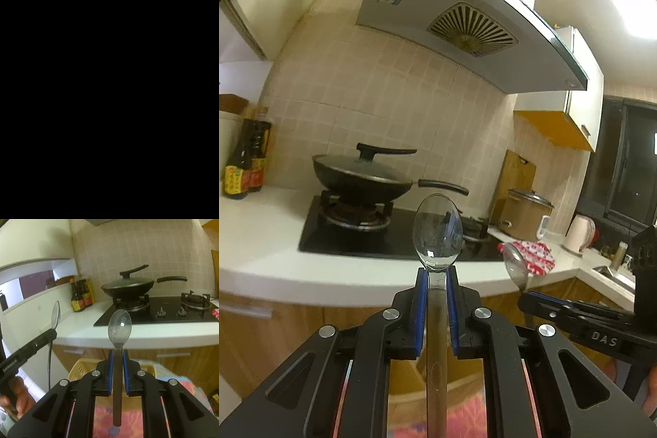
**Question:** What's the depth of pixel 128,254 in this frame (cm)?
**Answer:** 66.8 cm.

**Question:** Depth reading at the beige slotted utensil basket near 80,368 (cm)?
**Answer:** 24.6 cm.

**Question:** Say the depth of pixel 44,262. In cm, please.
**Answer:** 57.6 cm.

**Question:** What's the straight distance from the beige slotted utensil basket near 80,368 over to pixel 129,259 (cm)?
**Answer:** 82.6 cm.

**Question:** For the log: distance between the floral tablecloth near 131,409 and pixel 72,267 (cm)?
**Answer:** 111.4 cm.

